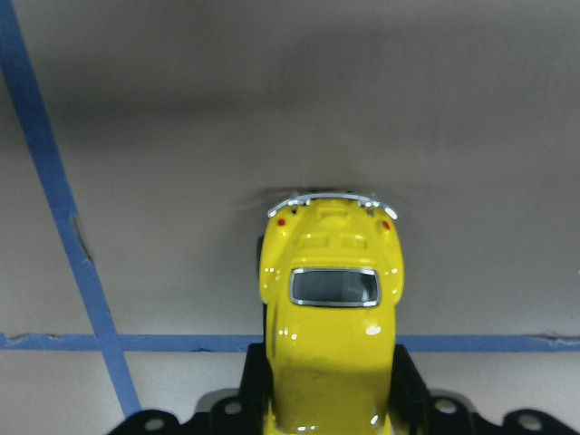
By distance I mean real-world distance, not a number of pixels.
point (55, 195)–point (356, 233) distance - 10.9 cm.
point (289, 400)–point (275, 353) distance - 1.5 cm.
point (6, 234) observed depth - 16.1 cm.
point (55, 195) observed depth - 15.2 cm.
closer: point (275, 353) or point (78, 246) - Point (275, 353).
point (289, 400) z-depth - 12.9 cm.
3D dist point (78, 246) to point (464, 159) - 14.5 cm.
